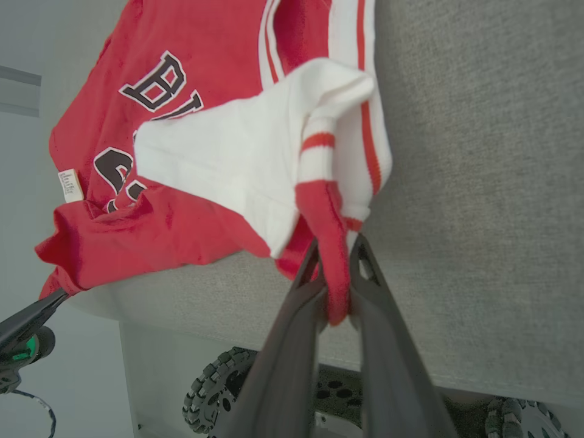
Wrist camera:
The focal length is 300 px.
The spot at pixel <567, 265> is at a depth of eighty-five millimetres.
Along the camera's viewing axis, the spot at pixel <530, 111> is eighty-five millimetres out.
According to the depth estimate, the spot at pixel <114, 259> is two hundred ninety-two millimetres from the camera.
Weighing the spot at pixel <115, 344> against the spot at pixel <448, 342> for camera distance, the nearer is the spot at pixel <448, 342>.
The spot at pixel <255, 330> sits two hundred fourteen millimetres from the camera.
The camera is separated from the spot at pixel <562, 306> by eighty-nine millimetres.
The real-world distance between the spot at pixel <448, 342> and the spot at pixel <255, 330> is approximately one hundred thirty-two millimetres.
